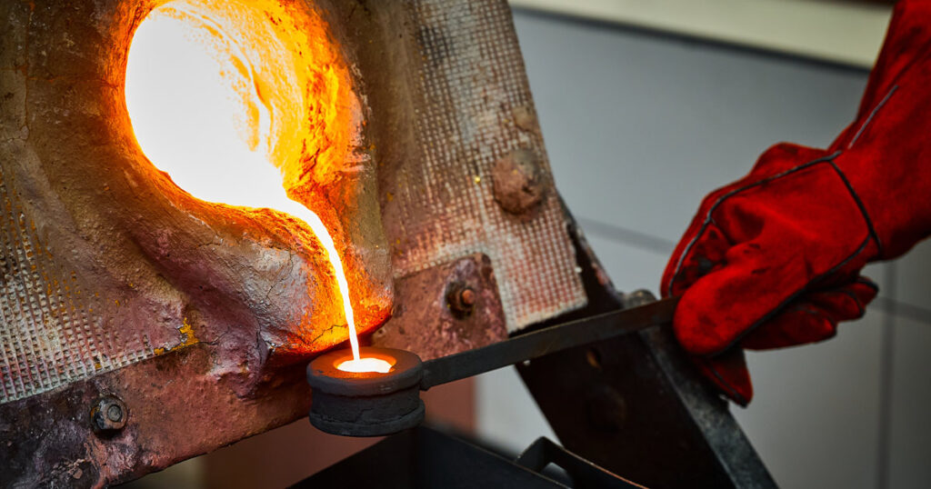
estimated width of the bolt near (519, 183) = 0.037 m
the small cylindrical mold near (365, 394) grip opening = 0.060 m
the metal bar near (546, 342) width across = 0.016 m
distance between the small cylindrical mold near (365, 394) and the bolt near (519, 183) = 0.253 m
